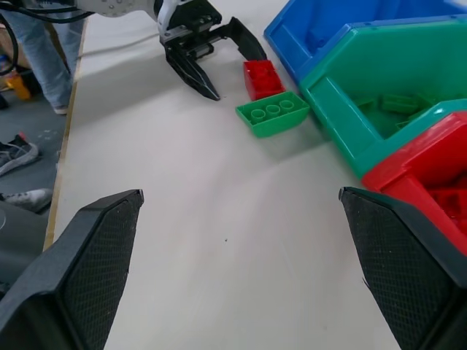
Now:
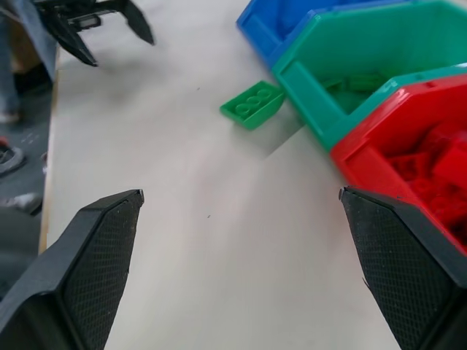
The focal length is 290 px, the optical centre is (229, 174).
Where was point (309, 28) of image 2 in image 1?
[345, 42]
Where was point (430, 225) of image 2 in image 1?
on the gripper
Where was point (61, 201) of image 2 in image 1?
[69, 208]
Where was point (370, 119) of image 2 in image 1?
[411, 146]
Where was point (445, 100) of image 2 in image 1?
out of view
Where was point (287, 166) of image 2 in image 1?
[312, 189]
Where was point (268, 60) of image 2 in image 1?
[296, 73]
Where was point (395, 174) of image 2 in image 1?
[439, 210]
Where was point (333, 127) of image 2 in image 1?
[367, 151]
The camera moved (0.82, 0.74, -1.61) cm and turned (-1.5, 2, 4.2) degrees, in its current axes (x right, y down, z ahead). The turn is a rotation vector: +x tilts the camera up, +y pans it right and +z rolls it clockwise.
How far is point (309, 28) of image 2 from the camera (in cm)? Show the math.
In image 1: (345, 42)
Lens distortion: small
Without the rotation = (345, 42) rotated by (1.5, -2, -4.2) degrees = (325, 27)
Parallax in x = 325 − 309 = 16 px
Pixels from centre = 325 − 229 = 96 px
Depth = (focal length × move right − pixels from centre × move ahead) ÷ parallax = (290 × 0.82 − 96 × (-1.61)) ÷ 16 = (237.8 − (-154.56)) ÷ 16 = 392.36 ÷ 16 = 24.5 cm
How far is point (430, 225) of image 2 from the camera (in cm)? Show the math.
In image 1: it moves with the camera, so can't triangulate
Depth ≈ 6.9 cm
